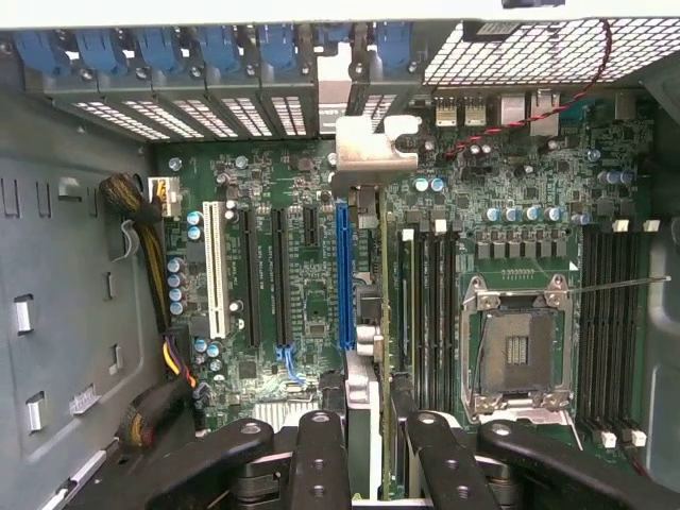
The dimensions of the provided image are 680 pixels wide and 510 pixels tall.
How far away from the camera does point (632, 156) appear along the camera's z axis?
0.900 ft

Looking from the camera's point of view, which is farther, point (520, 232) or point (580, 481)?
point (520, 232)

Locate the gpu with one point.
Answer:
(367, 320)

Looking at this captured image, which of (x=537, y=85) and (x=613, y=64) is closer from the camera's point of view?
(x=613, y=64)

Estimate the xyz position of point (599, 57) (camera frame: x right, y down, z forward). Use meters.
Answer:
(0.123, -0.095, 0.195)

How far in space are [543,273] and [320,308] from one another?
0.151 meters

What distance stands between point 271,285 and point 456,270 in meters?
0.122

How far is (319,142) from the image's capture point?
0.266 meters

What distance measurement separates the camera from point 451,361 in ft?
0.919

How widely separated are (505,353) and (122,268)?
0.244 metres

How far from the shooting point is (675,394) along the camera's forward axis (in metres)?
0.266

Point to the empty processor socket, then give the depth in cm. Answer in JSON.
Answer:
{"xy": [521, 344], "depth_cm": 28.1}

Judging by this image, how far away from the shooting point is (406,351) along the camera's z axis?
0.277 metres

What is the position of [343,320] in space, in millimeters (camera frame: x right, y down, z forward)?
(3, 39, 272)

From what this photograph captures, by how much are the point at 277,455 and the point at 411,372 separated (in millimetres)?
194

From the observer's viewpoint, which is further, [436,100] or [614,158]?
[614,158]

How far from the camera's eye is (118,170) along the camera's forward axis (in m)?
0.225

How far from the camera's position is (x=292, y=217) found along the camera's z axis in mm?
270

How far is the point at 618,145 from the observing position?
27.3 cm
